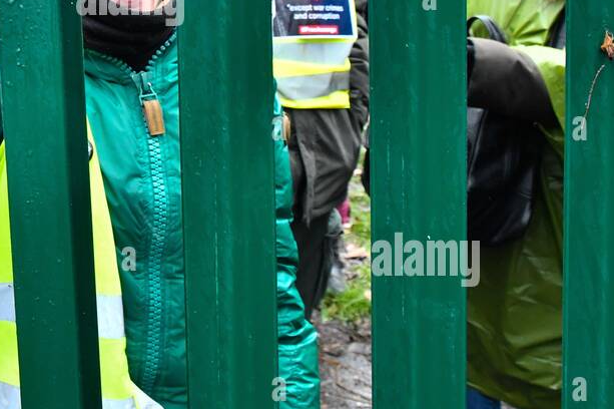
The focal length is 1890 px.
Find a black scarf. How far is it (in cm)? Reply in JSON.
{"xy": [125, 34], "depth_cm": 308.4}
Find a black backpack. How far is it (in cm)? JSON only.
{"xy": [499, 166], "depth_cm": 370.0}
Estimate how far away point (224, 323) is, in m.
2.344
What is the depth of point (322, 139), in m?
4.444
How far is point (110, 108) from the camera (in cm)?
307.4
